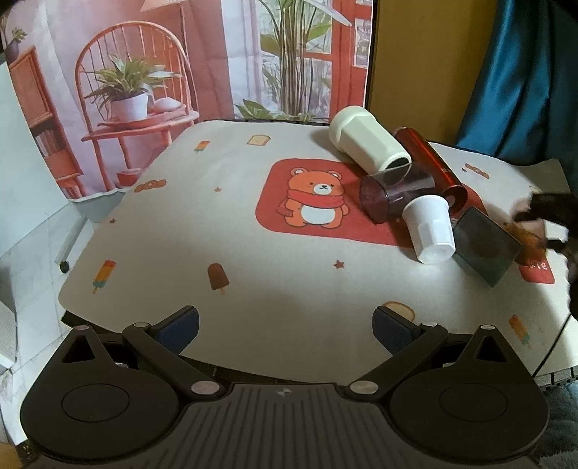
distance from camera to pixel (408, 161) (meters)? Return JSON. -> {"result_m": 0.371}
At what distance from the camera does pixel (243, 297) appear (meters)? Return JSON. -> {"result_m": 0.288}
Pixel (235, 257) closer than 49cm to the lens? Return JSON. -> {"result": true}
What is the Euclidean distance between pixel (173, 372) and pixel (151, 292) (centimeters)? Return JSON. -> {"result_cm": 25.9}
